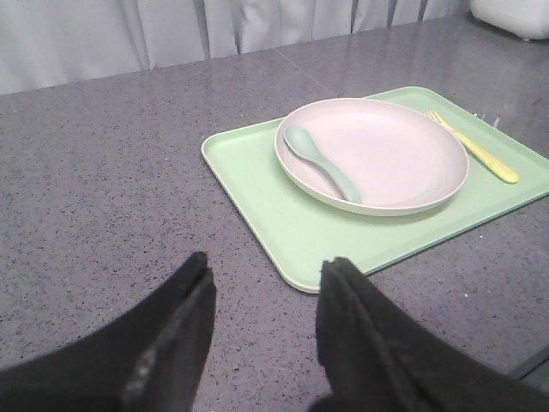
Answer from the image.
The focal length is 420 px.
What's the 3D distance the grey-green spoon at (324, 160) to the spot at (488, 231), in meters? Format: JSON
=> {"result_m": 0.188}
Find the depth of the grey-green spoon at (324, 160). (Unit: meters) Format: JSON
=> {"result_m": 0.498}
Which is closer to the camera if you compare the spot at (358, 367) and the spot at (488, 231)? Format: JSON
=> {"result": "spot at (358, 367)"}
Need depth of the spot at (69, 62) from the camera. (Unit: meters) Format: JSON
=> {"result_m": 0.644}
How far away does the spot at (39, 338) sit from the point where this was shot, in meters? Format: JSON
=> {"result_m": 0.329}
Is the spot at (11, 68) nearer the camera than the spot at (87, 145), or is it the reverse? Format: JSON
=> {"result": "spot at (87, 145)"}
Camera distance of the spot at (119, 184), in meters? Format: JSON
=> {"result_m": 0.472}
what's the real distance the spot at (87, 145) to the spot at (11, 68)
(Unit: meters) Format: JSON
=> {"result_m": 0.207}
